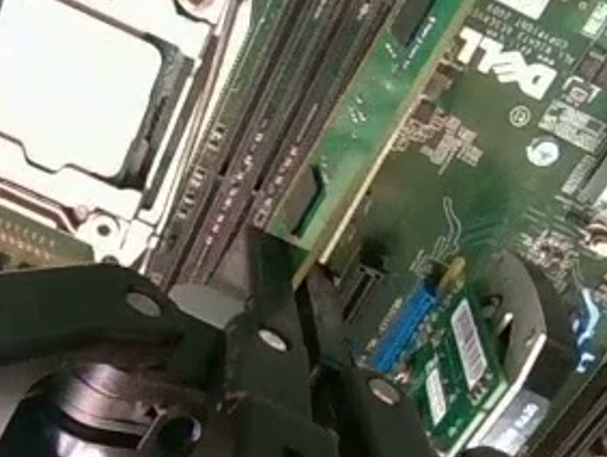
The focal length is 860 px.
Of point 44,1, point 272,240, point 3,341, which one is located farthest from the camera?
point 44,1

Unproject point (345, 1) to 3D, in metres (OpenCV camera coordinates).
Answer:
(0.010, -0.055, 0.219)

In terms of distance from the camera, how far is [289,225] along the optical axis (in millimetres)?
176

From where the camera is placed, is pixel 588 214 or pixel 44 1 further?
pixel 588 214

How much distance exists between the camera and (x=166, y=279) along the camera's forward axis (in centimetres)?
25.0

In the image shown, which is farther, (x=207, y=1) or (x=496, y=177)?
(x=496, y=177)

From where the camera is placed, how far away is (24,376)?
96 millimetres

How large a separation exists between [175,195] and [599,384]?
0.445 ft

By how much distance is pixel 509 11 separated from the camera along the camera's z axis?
8.74 inches

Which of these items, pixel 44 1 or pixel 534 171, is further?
pixel 534 171

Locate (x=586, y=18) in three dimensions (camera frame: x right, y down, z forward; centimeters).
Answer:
(6.8, -5.0, 22.2)

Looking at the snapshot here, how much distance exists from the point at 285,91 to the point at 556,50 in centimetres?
6.8

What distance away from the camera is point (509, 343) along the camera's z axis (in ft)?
0.64

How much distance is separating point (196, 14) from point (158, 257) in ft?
0.23

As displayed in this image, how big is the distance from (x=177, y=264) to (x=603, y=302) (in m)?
0.12

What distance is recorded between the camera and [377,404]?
129mm

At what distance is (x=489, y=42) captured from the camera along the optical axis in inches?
8.86

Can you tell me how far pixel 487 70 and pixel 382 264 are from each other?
5.8cm

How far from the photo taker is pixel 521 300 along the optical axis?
19.9 centimetres

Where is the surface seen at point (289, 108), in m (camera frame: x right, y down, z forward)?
(-0.004, -0.031, 0.229)

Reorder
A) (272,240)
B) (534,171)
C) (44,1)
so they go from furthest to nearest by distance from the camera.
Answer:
1. (534,171)
2. (44,1)
3. (272,240)

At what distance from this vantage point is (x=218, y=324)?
135mm

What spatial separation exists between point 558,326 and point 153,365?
10.3 cm
